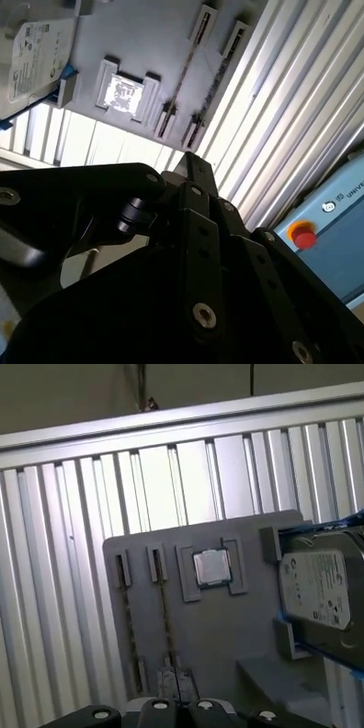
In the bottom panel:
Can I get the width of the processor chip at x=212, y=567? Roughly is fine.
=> Around 35 mm.
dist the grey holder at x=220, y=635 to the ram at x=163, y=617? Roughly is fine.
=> Around 61 mm.
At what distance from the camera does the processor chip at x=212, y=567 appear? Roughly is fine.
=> Around 356 mm.
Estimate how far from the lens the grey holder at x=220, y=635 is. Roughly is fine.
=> Around 368 mm.
